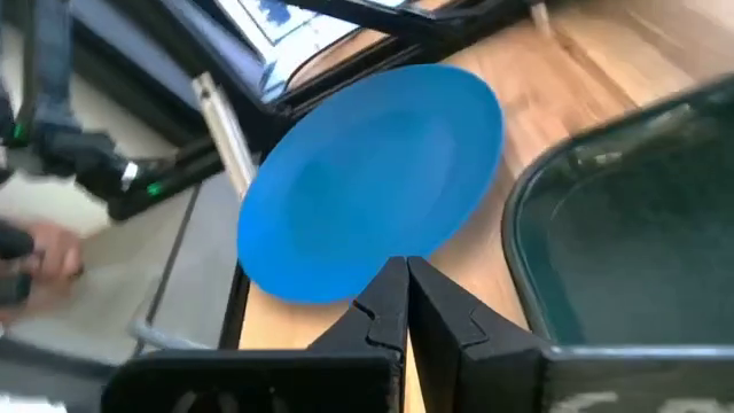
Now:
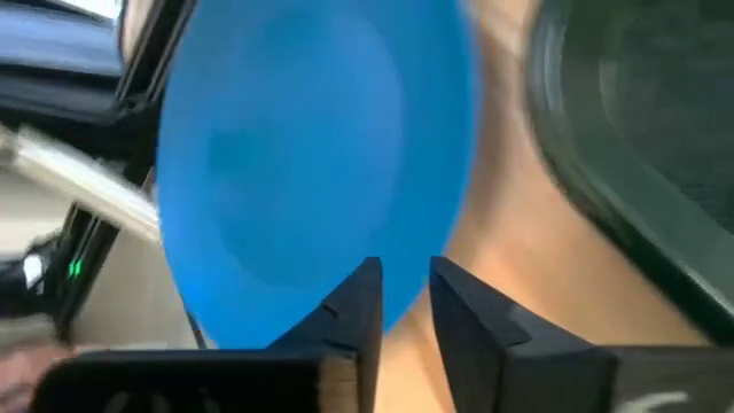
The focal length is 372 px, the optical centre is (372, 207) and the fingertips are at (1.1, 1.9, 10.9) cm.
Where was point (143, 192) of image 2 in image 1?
[252, 161]
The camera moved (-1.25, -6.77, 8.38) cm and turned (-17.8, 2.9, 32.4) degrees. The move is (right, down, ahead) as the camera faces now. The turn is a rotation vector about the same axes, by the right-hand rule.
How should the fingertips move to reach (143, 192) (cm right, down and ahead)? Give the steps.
Same point in image 1: (252, 161)
Lens distortion: small
Corrected for the turn = (252, 161) rotated by (17.8, -2.9, -32.4) degrees = (184, 126)
Parallax in y = 126 - 192 = -66 px
Pixels from centre = 126 - 207 = -81 px
Depth = (focal length * move down - pixels from centre * move ahead) / parallax = (372 * (-6.77) - (-81) * 8.38) / (-66) = (-2518.44 - (-678.78)) / (-66) = -1839.66 / (-66) = 27.9 cm
Right of the camera: about -17.4 cm
Down from the camera: about -1.2 cm
Offset = (right, down, depth) - fingertips = (-17.4, -1.2, 27.9) - (1.1, 1.9, 10.9) = (-18.5, -3.1, 17.0) cm
Would closing now pinch that exact spot? no
